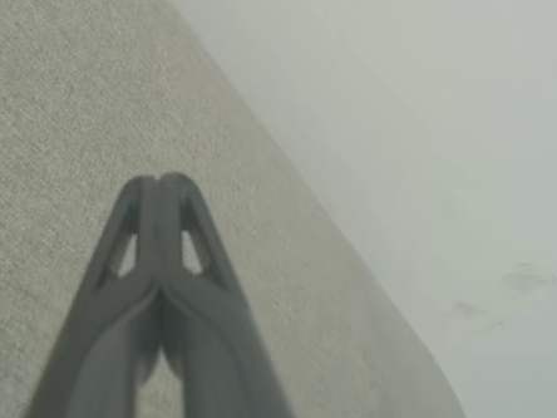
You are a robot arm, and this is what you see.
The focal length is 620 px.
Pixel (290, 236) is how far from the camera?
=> 41.6 centimeters
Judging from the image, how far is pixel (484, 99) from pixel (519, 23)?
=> 9.7 centimeters
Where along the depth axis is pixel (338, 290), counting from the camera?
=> 46.0 centimeters
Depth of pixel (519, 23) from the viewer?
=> 66.3 centimeters
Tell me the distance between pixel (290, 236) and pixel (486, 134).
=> 43.1 centimeters
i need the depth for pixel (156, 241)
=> 8.7 centimeters
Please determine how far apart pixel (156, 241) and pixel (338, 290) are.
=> 38.2 centimeters
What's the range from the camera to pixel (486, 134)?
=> 76.0 centimeters
